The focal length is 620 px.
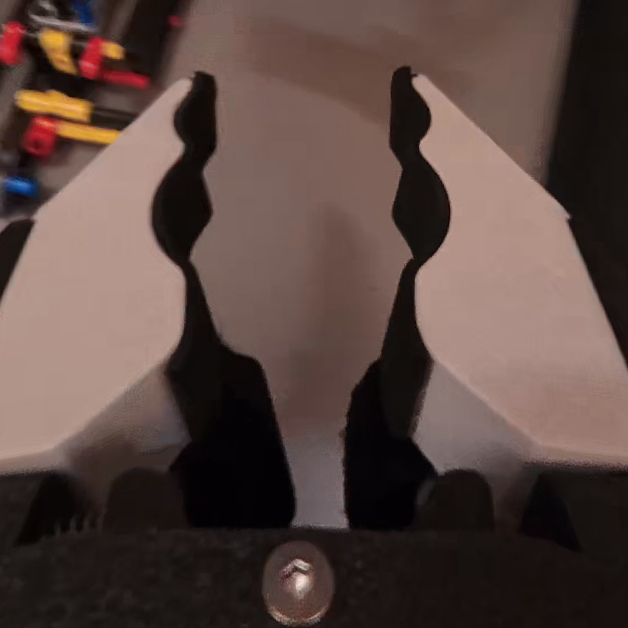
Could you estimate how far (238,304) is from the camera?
0.687 feet

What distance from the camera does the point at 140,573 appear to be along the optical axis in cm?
5.7

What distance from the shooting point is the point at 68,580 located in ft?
0.19

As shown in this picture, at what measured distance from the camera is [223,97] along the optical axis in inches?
8.64

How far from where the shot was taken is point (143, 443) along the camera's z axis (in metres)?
0.07

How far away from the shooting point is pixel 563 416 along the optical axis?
2.83 inches
